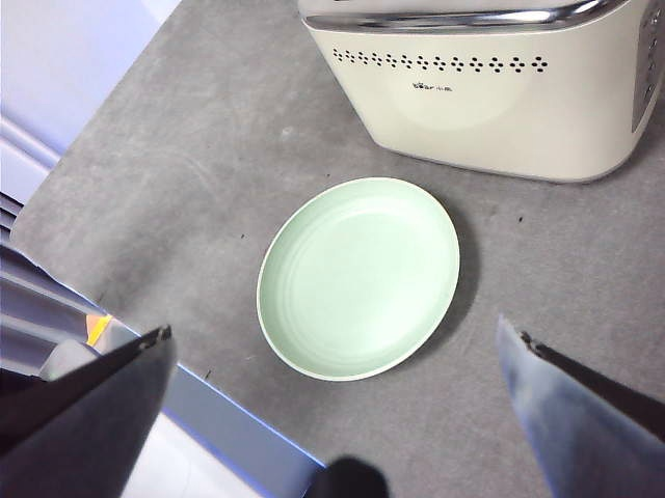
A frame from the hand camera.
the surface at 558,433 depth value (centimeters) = 10.5
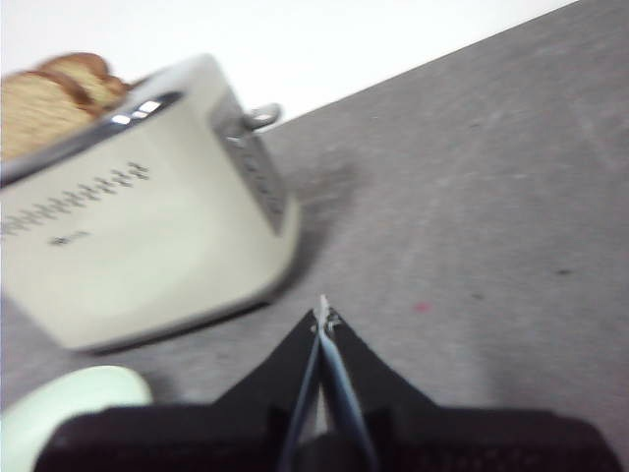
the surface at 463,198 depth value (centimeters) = 37.8
